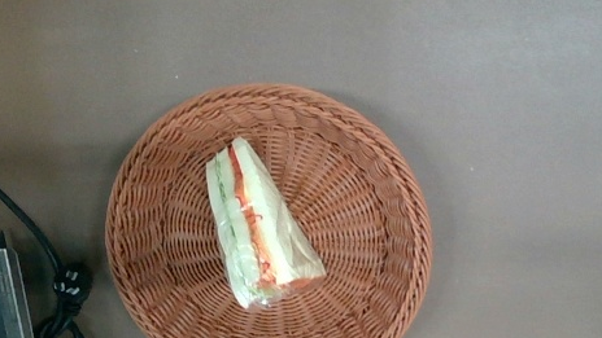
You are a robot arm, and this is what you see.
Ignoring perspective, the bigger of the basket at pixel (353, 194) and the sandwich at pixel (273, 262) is the basket.
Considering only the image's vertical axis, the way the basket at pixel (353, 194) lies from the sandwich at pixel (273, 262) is up.
